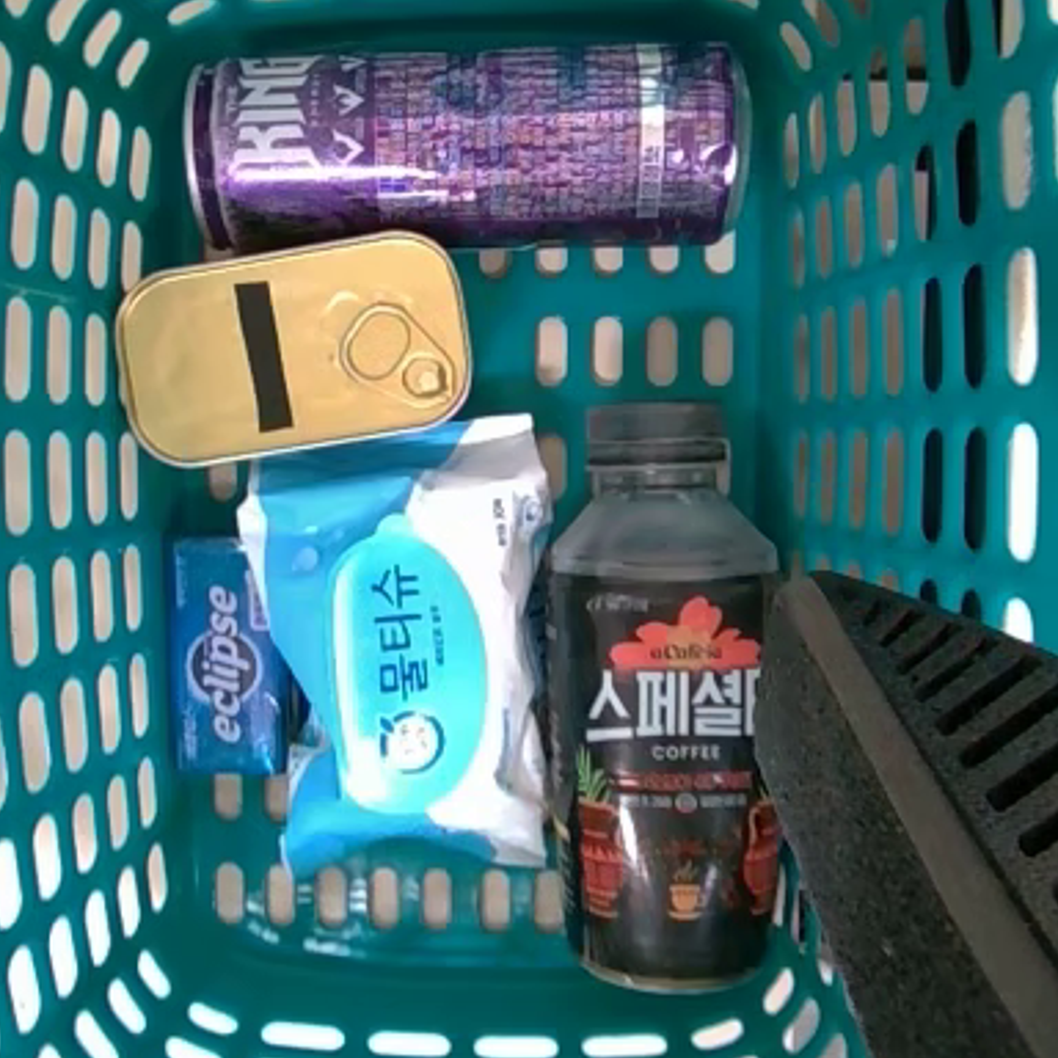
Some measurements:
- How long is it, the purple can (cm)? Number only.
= 15.3
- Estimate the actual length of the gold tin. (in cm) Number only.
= 10.1
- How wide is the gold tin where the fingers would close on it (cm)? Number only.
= 5.6
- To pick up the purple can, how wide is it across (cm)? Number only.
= 5.1
